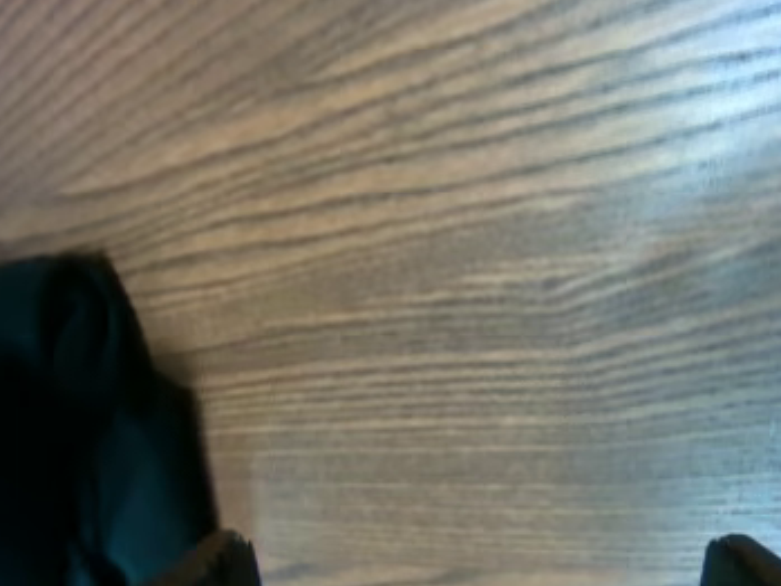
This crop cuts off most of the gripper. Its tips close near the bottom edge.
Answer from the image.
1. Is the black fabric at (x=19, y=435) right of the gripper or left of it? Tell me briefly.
Hmm, left.
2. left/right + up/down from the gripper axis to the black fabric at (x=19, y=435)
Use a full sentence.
The gripper should go 0.178 metres to the left and 0.090 metres down.
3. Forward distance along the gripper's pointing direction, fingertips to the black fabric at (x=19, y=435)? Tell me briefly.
0.159 metres or so.
